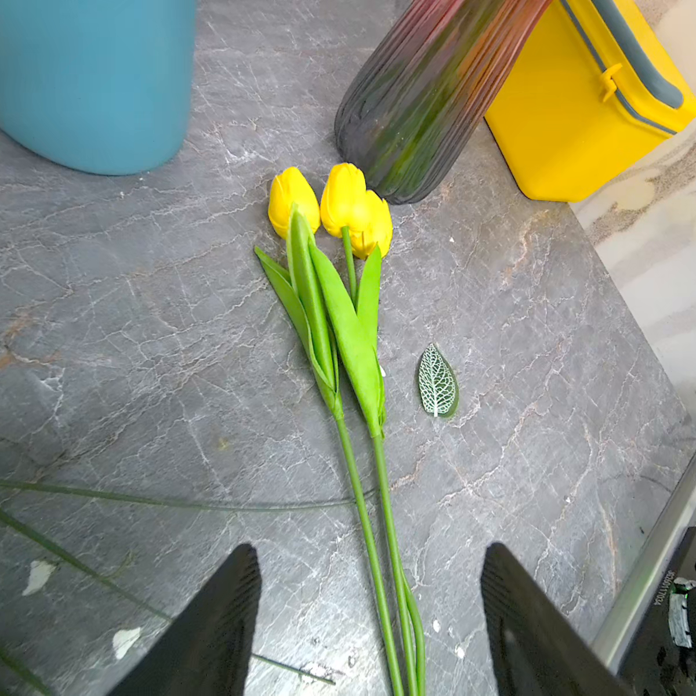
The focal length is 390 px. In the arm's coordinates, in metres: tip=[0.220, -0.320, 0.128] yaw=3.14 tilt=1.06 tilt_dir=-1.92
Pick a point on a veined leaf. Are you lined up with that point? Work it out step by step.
Veined leaf: at (435, 373)
Spot straight below the gripper: (239, 565)
Offset right in the picture ≈ 0.127 m
Offset up in the picture ≈ 0.118 m
Picture right, in the arm's axes = (cos(yaw), sin(yaw)) = (cos(3.14), sin(3.14)) = (-1.000, 0.002)
Picture up, in the arm's axes = (-sin(yaw), cos(yaw)) = (-0.002, -1.000)
Move = offset right · picture right + offset up · picture up = 0.127 · (-1.000, 0.002) + 0.118 · (-0.002, -1.000) = (-0.127, -0.118) m
New position = tip + move = (0.220, -0.320) + (-0.127, -0.118) = (0.093, -0.438) m
Distance to move = √((-0.127)² + (-0.118)²) = 0.173 m
Lined up (within 0.02 m)? 0.173 ≥ 0.02, so no
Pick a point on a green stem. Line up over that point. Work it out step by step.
Green stem: at (343, 431)
Spot straight below the gripper: (239, 565)
Offset right in the picture ≈ 0.048 m
Offset up in the picture ≈ 0.065 m
Picture right, in the arm's axes = (cos(yaw), sin(yaw)) = (cos(3.14), sin(3.14)) = (-1.000, 0.002)
Picture up, in the arm's axes = (-sin(yaw), cos(yaw)) = (-0.002, -1.000)
Move = offset right · picture right + offset up · picture up = 0.048 · (-1.000, 0.002) + 0.065 · (-0.002, -1.000) = (-0.048, -0.065) m
New position = tip + move = (0.220, -0.320) + (-0.048, -0.065) = (0.172, -0.385) m
Distance to move = √((-0.048)² + (-0.065)²) = 0.081 m
Lined up before the move (within 0.02 m)? 0.081 ≥ 0.02, so no
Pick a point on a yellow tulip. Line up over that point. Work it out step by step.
Yellow tulip: at (293, 196)
Spot straight below the gripper: (239, 565)
Offset right in the picture ≈ -0.004 m
Offset up in the picture ≈ 0.191 m
Picture right, in the arm's axes = (cos(yaw), sin(yaw)) = (cos(3.14), sin(3.14)) = (-1.000, 0.002)
Picture up, in the arm's axes = (-sin(yaw), cos(yaw)) = (-0.002, -1.000)
Move = offset right · picture right + offset up · picture up = -0.004 · (-1.000, 0.002) + 0.191 · (-0.002, -1.000) = (0.004, -0.191) m
New position = tip + move = (0.220, -0.320) + (0.004, -0.191) = (0.224, -0.511) m
Distance to move = √(0.004² + (-0.191)²) = 0.191 m
Lined up before the move (within 0.02 m)? 0.191 ≥ 0.02, so no
